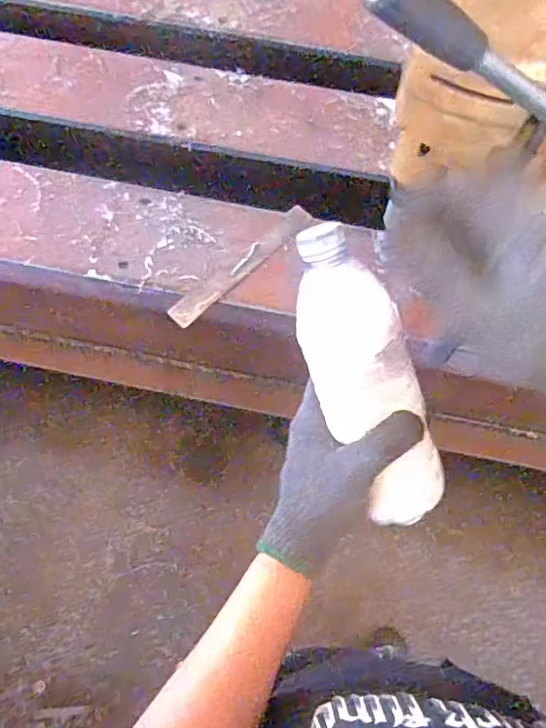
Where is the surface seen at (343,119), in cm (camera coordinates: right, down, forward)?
(9.8, -34.2, 77.6)

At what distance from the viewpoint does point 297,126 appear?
2.489 ft

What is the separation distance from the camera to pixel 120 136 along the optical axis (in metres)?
0.768

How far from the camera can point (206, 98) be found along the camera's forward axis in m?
0.788

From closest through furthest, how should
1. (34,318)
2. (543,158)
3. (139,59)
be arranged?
(543,158) < (34,318) < (139,59)

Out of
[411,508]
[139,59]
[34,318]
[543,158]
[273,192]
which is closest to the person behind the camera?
[411,508]

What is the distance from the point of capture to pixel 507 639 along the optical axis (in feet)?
1.322

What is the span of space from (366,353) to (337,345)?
0.021m

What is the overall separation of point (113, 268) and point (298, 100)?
0.352 metres

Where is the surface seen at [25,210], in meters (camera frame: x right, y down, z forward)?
(-0.317, -0.197, 0.712)

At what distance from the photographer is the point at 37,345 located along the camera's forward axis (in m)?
0.643

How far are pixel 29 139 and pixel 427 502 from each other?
2.304 ft

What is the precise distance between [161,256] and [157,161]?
5.92 inches

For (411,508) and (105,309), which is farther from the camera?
(105,309)

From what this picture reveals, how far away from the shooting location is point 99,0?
2.919ft

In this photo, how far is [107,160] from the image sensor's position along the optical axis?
0.750 meters

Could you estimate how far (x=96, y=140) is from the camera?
0.765 m

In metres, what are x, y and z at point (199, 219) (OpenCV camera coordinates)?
(-0.096, -0.188, 0.718)

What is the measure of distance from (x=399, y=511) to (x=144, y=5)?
2.884ft

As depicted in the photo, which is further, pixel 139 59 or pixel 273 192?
pixel 139 59

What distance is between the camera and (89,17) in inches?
34.66

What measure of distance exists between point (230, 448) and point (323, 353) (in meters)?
0.385

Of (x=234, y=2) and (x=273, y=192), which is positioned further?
(x=234, y=2)
